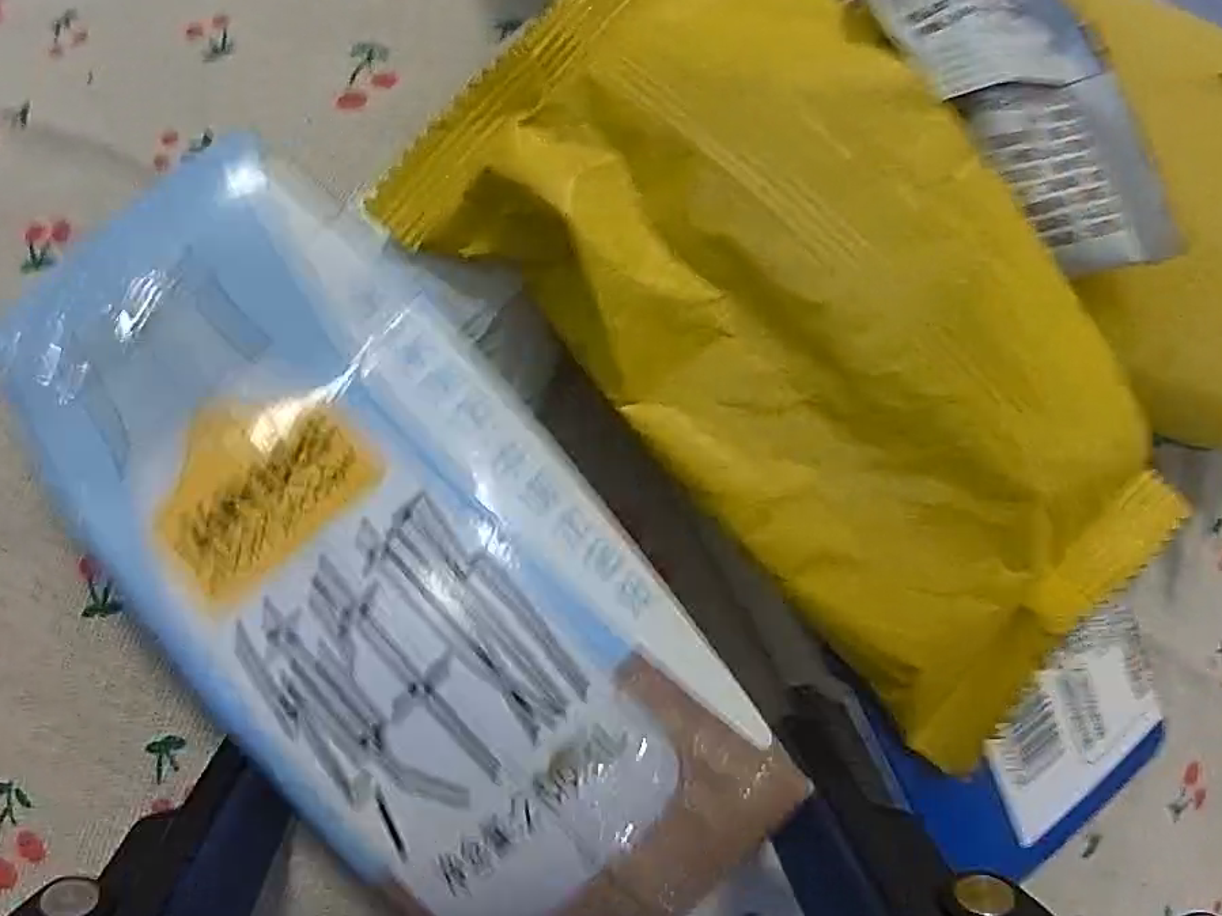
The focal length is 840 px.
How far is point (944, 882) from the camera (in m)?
0.075
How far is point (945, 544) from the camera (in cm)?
9.8
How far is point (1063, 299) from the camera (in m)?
0.090
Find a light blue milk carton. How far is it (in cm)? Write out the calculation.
Pixel: (374, 566)
Edges: (211, 710), (561, 447)
Size in the image = √((561 − 211)² + (710 − 447)²) = 438 px
Real size ≈ 5.2 cm
Depth = focal length × real size / size in the image = 840 × 5.2 / 438 = 10.0 cm
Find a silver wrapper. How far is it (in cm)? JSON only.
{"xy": [1025, 102], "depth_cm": 9.8}
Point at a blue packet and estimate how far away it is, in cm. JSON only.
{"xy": [1051, 757], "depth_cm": 11.1}
